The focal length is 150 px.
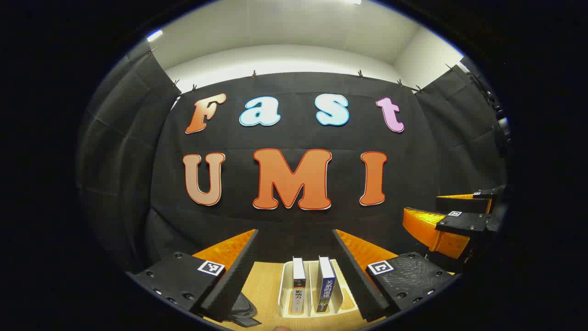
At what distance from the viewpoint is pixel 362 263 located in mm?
75

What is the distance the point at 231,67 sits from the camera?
31.45 inches

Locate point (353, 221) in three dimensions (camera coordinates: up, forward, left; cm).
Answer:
(-30.5, 67.8, -31.4)

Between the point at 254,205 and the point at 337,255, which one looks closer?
the point at 337,255

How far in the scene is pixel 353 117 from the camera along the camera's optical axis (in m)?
0.69

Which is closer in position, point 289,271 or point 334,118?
point 289,271

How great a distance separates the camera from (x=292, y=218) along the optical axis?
2.221ft

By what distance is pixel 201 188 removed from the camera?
70.0 cm

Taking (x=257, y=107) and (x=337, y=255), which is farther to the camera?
(x=257, y=107)

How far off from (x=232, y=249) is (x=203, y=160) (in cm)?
77.0

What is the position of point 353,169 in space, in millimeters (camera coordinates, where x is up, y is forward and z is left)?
(5, 683, -297)

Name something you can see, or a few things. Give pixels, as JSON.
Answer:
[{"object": "pale-spined book", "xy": [298, 287]}, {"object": "dark schoolbag", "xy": [241, 310]}, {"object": "white bookshelf rack", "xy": [342, 299]}, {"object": "blue book", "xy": [326, 285]}, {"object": "wooden table", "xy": [264, 285]}]

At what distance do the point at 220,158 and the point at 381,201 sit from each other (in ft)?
2.93

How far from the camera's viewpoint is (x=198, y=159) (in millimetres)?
703

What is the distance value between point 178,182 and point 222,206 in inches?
14.30

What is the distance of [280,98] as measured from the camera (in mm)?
712

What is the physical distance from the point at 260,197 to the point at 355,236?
0.56 m

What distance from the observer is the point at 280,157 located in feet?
2.23
